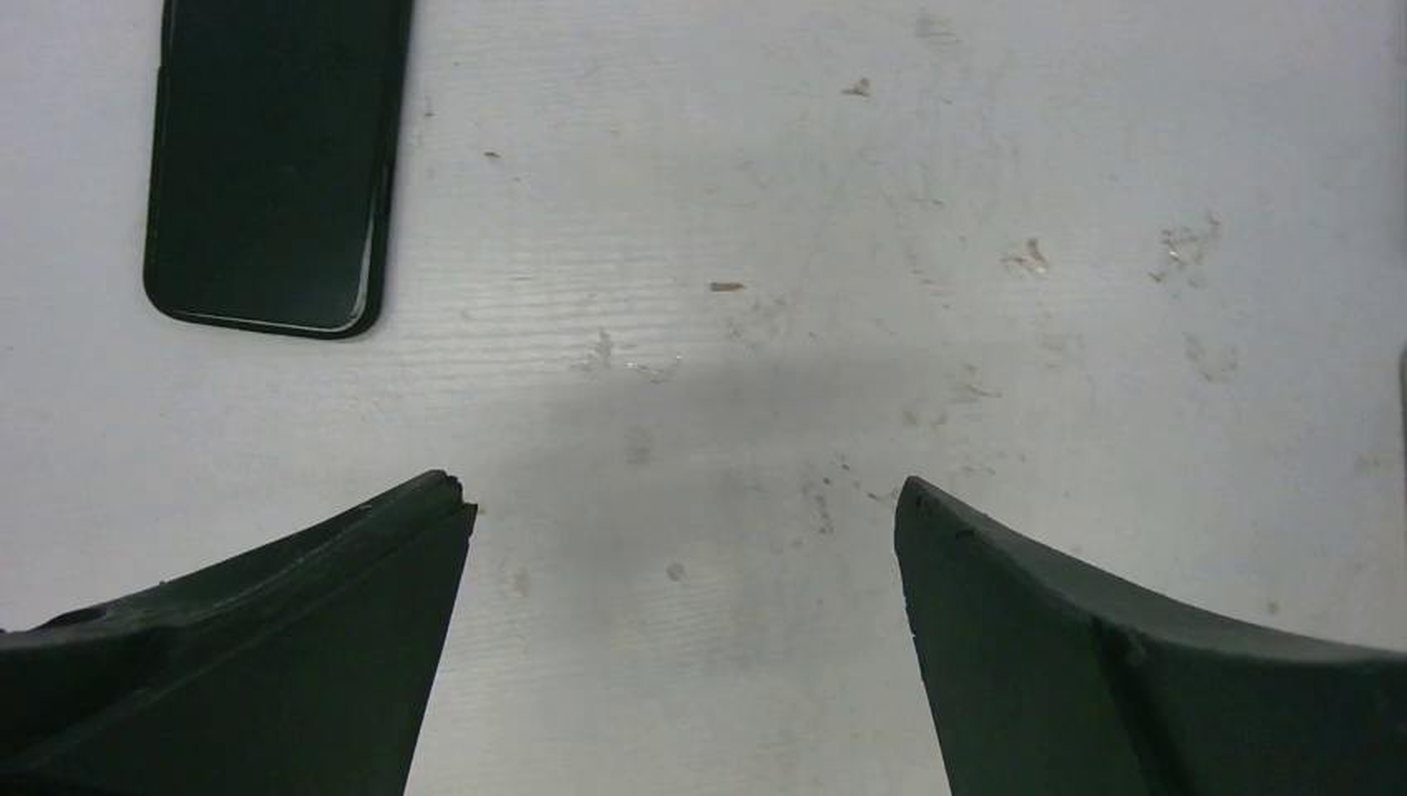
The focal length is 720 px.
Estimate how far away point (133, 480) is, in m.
0.252
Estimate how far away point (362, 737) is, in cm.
10.5
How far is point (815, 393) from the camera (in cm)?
27.8
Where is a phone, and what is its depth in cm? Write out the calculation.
Pixel: (281, 78)
Edges: (153, 150), (393, 171)
Apparent size = √((393 - 153)² + (171 - 150)²) = 241 px
True size ≈ 7.7 cm
Distance from the camera = focal length × true size / apparent size = 720 × 7.7 / 241 = 23.0 cm
